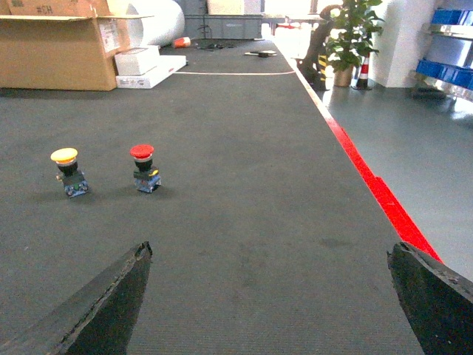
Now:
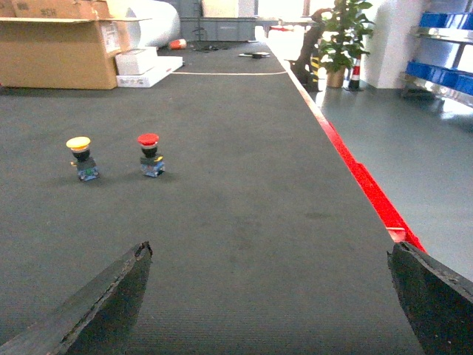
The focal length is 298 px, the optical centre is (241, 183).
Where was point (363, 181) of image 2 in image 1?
[383, 199]
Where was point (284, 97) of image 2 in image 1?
[292, 100]
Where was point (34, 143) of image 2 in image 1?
[22, 151]
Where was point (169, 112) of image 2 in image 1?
[170, 116]
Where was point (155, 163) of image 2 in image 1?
[150, 177]
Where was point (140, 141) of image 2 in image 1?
[133, 154]
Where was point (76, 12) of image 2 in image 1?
[73, 10]
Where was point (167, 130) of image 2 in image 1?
[166, 136]
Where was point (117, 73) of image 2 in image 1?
[117, 74]
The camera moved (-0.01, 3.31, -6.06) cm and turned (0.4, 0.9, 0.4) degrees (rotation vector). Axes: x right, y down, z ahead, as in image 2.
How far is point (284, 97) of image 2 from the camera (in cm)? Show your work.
Match in image 1: (292, 100)
Lens distortion: small
Without the rotation = (292, 100) rotated by (-0.4, -0.9, -0.4) degrees = (287, 102)
Shift in y = 102 - 97 = 5 px, too small to triangulate
Depth ≈ 109.6 cm
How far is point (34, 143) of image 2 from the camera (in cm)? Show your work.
Match in image 1: (22, 151)
Lens distortion: small
Without the rotation = (22, 151) rotated by (-0.4, -0.9, -0.4) degrees = (15, 154)
Shift in x = 15 - 34 = -19 px
Pixels from centre = 15 - 241 = -226 px
Depth = (focal length × move right - pixels from centre × move ahead) / shift = (298 × (-0.01) - (-226) × (-6.06)) / (-19) = (-2.98 - 1369.56) / (-19) = -1372.54 / (-19) = 72.2 cm
